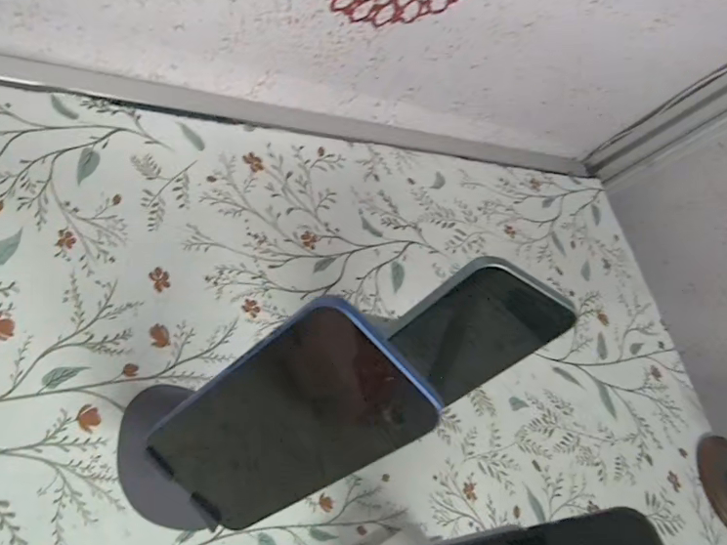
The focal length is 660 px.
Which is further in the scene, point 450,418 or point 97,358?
point 450,418

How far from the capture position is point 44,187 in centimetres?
40.3

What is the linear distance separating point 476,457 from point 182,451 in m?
0.296

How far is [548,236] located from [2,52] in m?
0.572

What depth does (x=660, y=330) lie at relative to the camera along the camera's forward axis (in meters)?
0.828

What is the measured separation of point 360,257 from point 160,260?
0.619ft

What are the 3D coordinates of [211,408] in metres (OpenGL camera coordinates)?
(-0.075, -0.062, -0.313)

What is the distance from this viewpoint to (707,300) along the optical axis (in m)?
0.877

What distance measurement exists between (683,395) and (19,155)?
697 mm

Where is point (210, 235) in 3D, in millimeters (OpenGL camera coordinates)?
(-116, 26, -481)

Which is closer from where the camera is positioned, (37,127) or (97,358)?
(97,358)

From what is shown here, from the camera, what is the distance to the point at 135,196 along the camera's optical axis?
0.450 m

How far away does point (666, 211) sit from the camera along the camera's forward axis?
0.906 meters

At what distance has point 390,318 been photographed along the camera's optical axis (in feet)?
1.870

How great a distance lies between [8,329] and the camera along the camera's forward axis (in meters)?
0.352

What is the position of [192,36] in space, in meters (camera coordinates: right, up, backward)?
(-0.139, 0.180, -0.515)

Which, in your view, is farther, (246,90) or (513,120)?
(513,120)

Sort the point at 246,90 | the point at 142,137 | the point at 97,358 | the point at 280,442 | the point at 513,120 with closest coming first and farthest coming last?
the point at 280,442
the point at 97,358
the point at 142,137
the point at 246,90
the point at 513,120

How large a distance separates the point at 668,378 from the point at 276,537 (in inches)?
20.32

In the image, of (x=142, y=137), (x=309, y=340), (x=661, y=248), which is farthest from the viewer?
(x=661, y=248)

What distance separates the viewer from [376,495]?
48.9 centimetres

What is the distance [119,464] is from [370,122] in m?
0.417

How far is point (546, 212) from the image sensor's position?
2.599ft
